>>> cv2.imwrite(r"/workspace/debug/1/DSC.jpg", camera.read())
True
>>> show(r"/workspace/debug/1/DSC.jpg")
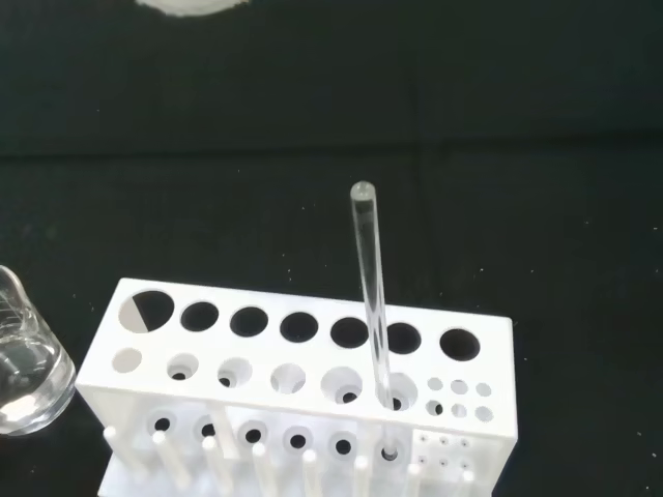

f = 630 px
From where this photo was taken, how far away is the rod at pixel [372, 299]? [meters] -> approximately 0.239 metres
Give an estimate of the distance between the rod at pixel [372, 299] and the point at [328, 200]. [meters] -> approximately 0.299 metres
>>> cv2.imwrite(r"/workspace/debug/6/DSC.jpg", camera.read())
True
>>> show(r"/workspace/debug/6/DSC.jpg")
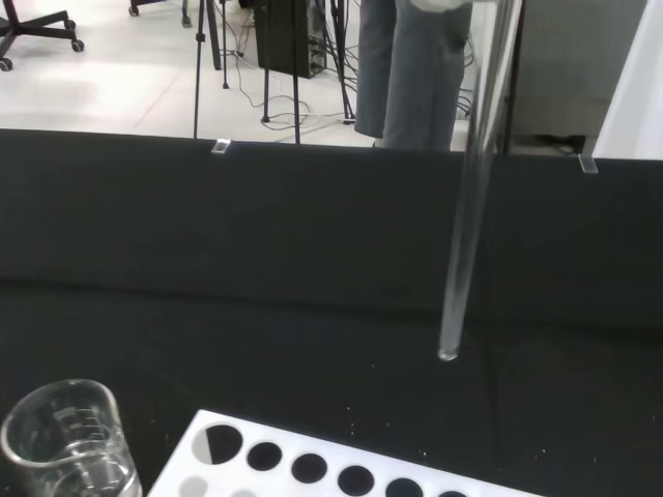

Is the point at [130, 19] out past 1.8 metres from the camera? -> yep
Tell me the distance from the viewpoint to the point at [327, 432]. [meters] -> approximately 0.501 metres
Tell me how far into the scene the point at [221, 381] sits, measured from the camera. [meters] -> approximately 0.544 metres
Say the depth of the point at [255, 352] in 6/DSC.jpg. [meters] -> approximately 0.570 metres
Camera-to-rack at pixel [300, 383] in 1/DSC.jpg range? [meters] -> approximately 0.341 metres
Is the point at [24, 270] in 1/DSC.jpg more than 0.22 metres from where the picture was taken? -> yep
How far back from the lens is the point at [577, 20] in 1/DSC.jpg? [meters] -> approximately 0.696 metres
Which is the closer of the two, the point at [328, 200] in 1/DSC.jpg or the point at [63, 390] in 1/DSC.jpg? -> the point at [63, 390] in 1/DSC.jpg
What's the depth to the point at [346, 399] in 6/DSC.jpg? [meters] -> approximately 0.526 metres
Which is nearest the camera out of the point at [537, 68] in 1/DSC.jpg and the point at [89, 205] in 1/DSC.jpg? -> the point at [89, 205] in 1/DSC.jpg
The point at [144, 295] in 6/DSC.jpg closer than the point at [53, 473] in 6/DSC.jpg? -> nope
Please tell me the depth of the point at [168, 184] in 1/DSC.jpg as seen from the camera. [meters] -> approximately 0.546 metres
